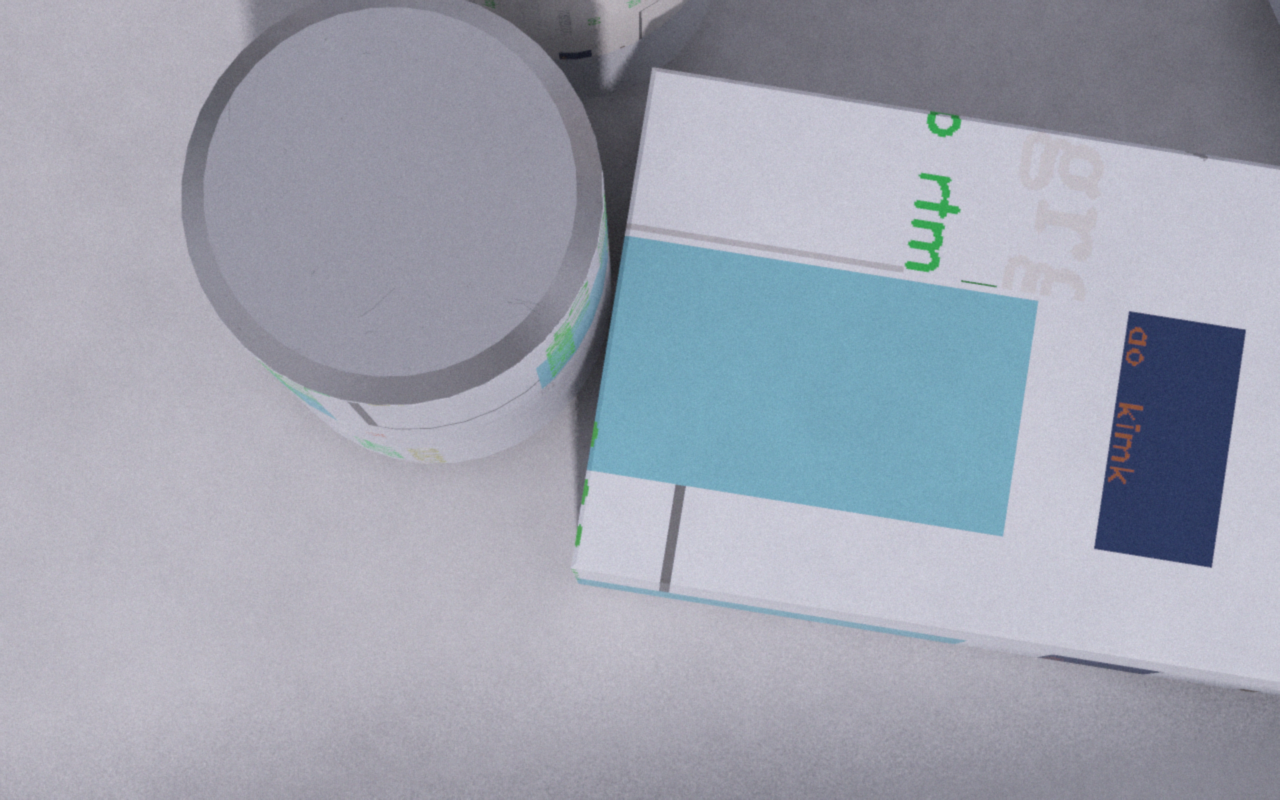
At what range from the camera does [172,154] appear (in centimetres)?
63.6

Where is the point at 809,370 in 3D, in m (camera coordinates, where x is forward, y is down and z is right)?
(0.568, -0.005, 0.029)

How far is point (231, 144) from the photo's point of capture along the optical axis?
1.683 ft

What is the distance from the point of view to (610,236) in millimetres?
635

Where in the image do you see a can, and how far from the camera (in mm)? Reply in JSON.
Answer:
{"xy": [404, 223], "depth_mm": 512}

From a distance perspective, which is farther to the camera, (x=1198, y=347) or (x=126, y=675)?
(x=126, y=675)

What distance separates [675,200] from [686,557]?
2.43 inches

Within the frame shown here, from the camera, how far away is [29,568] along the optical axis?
0.63 metres

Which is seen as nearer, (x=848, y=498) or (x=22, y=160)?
(x=848, y=498)

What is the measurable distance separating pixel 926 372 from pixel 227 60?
0.16 meters

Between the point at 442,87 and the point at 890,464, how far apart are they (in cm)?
10.8

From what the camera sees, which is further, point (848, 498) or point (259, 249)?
point (848, 498)

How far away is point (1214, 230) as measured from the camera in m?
0.57

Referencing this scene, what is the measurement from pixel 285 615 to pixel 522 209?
0.14 m

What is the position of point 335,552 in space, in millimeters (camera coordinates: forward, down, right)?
(629, 29, -58)

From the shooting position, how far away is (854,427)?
56.7 centimetres

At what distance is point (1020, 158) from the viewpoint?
0.57 metres

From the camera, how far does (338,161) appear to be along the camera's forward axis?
0.51 m
